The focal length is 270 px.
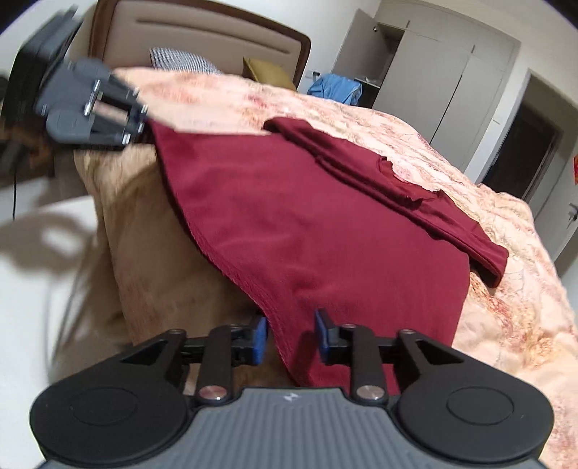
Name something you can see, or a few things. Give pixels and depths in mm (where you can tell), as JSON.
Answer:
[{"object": "bed", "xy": [445, 171]}, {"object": "padded headboard", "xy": [202, 33], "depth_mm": 1250}]

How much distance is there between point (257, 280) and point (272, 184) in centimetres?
16.6

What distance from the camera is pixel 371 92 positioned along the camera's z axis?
2822 millimetres

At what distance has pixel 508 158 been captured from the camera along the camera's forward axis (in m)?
2.926

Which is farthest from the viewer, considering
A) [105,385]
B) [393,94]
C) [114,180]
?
[393,94]

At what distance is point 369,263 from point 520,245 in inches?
25.28

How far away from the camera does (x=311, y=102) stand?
3.959 ft

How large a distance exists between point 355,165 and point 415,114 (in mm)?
2794

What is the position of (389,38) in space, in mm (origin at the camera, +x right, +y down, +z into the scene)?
(1310, -2854, 2567)

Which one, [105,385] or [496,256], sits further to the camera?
[496,256]

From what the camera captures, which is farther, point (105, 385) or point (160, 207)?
point (160, 207)

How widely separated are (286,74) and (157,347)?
7.310 feet

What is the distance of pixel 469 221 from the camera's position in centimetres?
45.6

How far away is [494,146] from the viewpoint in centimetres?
206.0

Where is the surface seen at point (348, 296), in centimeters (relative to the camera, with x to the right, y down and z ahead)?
(3.7, 3.0, 17.1)

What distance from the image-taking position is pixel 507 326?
247 mm

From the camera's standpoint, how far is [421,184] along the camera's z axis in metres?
0.601

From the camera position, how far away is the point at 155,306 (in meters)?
0.208
